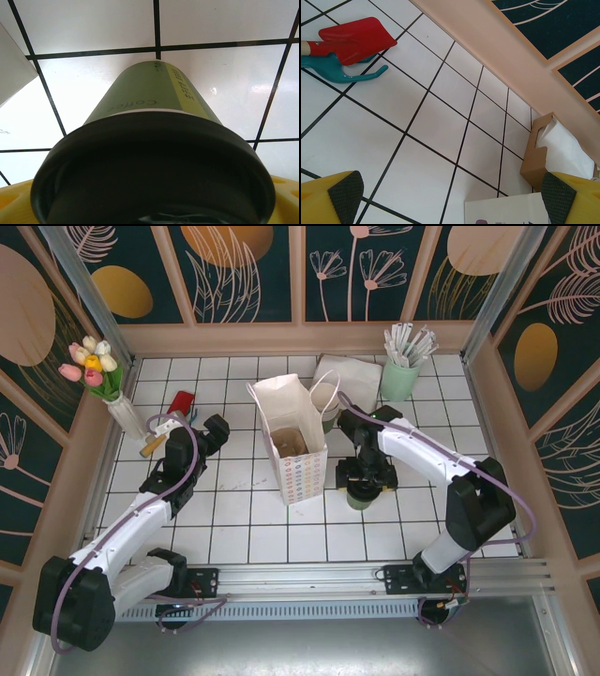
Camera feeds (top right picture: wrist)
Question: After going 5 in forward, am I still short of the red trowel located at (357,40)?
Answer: Yes.

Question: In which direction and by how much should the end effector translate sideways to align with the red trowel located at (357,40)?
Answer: Left: 5.4 in.

